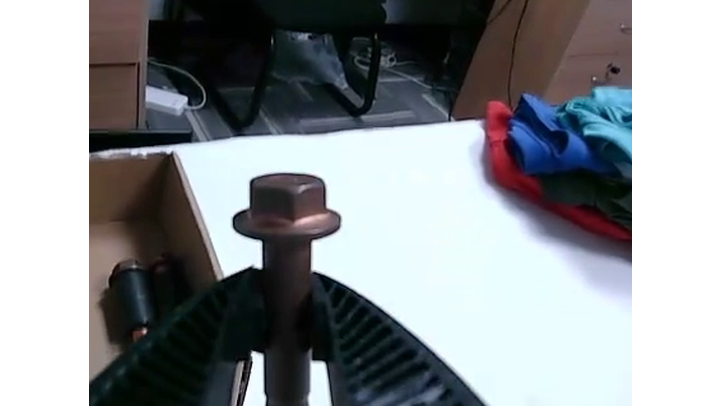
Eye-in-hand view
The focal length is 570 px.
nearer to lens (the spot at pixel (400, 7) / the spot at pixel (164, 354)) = spot at pixel (164, 354)
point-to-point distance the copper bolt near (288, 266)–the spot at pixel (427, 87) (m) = 2.4
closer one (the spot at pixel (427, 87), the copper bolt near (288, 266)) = copper bolt near (288, 266)
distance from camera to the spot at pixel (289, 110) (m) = 2.0
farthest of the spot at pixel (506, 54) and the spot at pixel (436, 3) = spot at pixel (436, 3)
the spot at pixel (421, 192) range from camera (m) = 0.5
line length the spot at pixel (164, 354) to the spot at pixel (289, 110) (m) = 2.0
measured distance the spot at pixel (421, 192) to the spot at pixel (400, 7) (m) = 2.3
